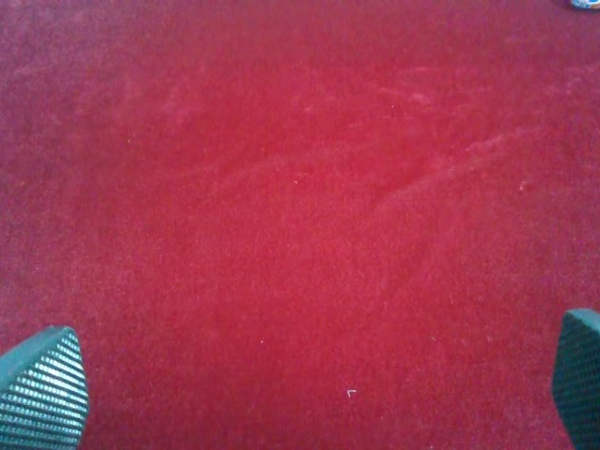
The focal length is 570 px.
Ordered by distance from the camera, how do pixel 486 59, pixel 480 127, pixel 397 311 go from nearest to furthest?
pixel 397 311 < pixel 480 127 < pixel 486 59

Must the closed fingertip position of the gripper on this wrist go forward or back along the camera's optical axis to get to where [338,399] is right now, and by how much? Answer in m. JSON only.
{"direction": "forward", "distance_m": 0.237}

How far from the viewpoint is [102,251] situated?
0.412 m

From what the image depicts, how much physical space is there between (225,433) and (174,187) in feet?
0.626

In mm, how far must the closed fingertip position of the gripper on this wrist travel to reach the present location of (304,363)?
256

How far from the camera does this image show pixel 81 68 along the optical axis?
515 millimetres

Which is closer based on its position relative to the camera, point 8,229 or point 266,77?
point 8,229

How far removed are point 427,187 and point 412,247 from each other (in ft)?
0.190

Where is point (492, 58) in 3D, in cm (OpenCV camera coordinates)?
(17.5, -15.5, 53.2)

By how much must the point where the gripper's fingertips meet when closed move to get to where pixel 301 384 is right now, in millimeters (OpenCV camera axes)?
(-5, 72, 242)

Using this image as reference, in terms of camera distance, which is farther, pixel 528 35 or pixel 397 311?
pixel 528 35

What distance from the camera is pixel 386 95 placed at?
1.654ft

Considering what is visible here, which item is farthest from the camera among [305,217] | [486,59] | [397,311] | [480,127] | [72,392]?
[486,59]

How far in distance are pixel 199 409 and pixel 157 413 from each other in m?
0.025

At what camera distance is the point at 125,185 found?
44.5 cm

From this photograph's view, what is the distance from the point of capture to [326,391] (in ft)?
1.179

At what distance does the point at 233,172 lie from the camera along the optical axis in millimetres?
454

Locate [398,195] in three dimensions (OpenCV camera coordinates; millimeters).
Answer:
(74, -24, 444)

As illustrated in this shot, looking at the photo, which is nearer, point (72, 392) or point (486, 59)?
point (72, 392)

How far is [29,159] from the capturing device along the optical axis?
45.7 centimetres

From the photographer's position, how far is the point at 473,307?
0.393 metres

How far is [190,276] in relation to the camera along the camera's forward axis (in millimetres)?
403

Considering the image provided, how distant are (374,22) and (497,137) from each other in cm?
17.3

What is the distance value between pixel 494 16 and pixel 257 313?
387 mm

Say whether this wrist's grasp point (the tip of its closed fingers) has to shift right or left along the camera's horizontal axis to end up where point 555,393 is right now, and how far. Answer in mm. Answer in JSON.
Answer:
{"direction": "right", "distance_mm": 50}

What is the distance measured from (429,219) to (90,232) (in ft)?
0.825

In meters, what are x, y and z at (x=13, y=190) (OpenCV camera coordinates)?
(-0.221, -0.027, 0.440)
